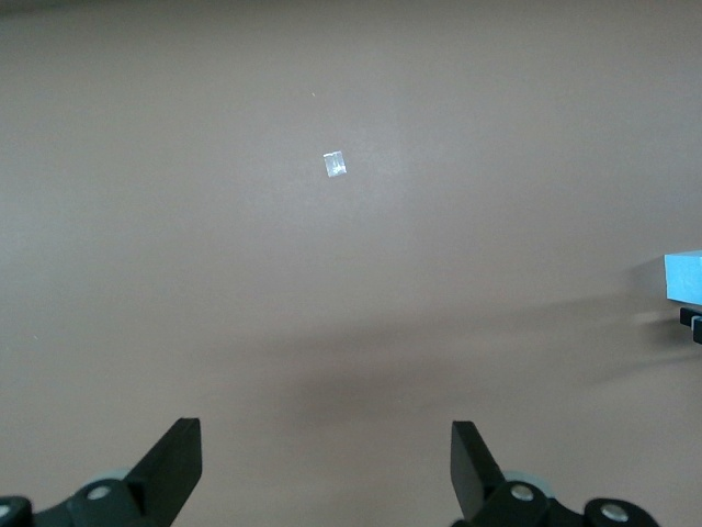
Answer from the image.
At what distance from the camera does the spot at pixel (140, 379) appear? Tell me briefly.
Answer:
About 59.1 cm from the camera.
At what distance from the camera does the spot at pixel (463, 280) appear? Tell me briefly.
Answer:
57.1 cm from the camera.
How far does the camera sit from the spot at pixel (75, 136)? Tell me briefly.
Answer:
Maybe 56.1 cm.
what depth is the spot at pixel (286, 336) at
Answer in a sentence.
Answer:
The depth is 58.2 cm.
